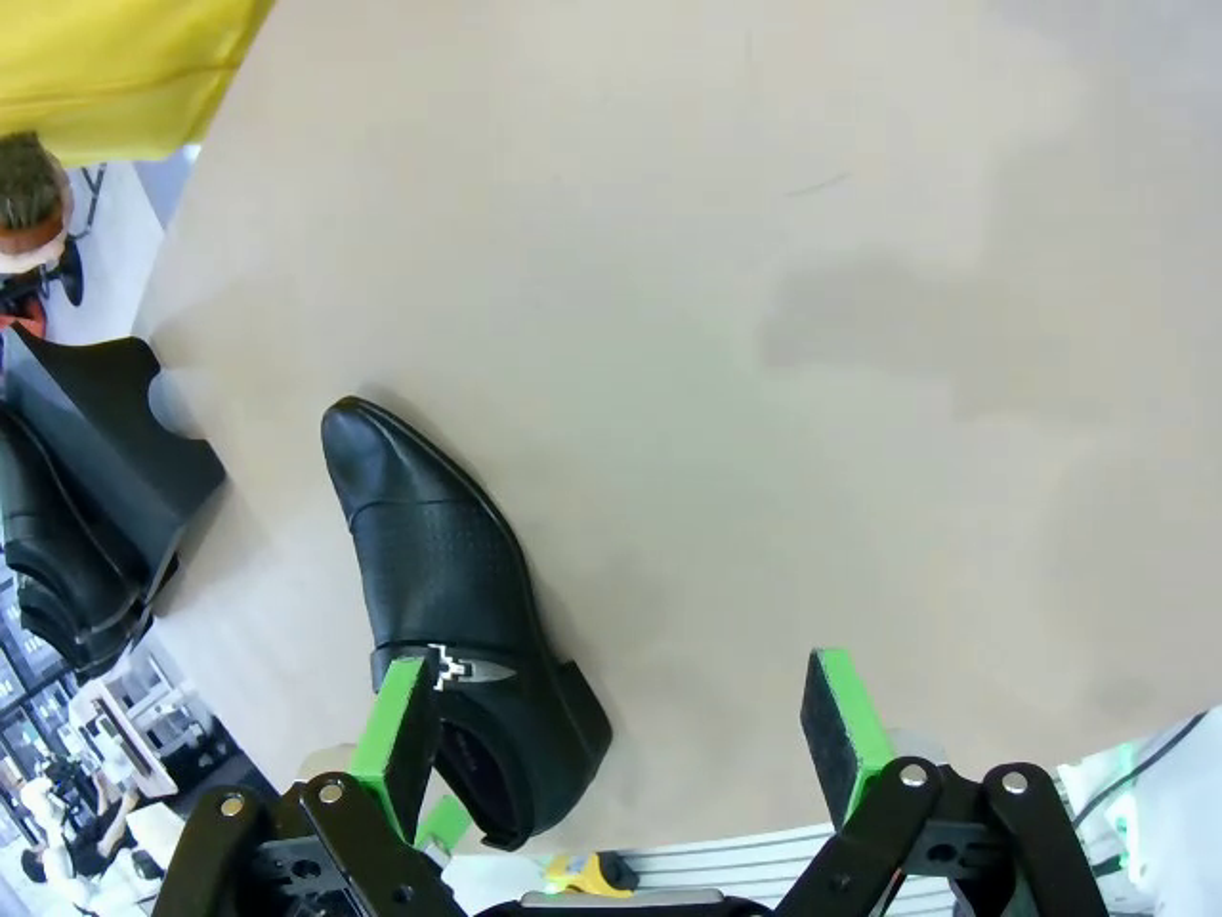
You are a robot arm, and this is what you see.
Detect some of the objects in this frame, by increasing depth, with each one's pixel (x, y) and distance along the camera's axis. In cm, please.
1. black leather shoe: [445, 575], 35.7 cm
2. black leather shoe: [48, 541], 49.0 cm

